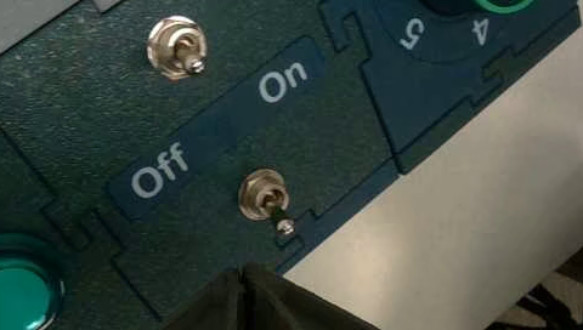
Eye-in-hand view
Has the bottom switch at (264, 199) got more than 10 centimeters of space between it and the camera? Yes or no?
yes
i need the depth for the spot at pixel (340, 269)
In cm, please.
Around 31.6 centimeters.
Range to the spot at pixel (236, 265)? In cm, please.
Roughly 17.1 centimeters from the viewpoint.
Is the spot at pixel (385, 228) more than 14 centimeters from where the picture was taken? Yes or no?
yes
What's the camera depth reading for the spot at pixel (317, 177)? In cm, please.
It's about 18.0 centimeters away.
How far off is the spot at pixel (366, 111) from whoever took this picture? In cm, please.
That's 18.4 centimeters.
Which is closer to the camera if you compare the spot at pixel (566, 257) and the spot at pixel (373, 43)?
That's the spot at pixel (373, 43).
